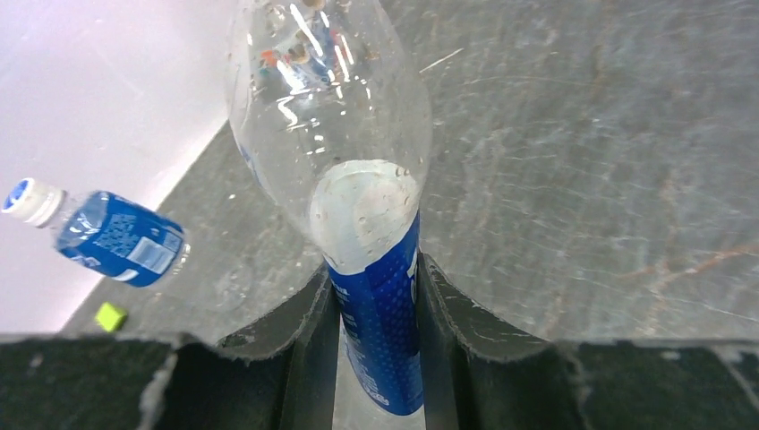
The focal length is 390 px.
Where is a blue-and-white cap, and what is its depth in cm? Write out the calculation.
Location: (35, 197)
Opposite edges: (24, 222), (42, 181)
Size in the image = sqrt((42 - 24)**2 + (222 - 181)**2) = 45 px
True size ~ 3.1 cm
Distance = focal length * true size / size in the image = 390 * 3.1 / 45 = 26.9 cm
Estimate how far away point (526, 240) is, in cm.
29.8
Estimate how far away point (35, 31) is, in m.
0.46
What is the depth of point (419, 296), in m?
0.10
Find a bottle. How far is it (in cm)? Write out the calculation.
Location: (112, 235)
Opposite edges: (81, 263), (112, 192)
Size in the image = sqrt((112 - 81)**2 + (263 - 192)**2) = 77 px
True size ~ 6.1 cm
Distance = focal length * true size / size in the image = 390 * 6.1 / 77 = 30.9 cm
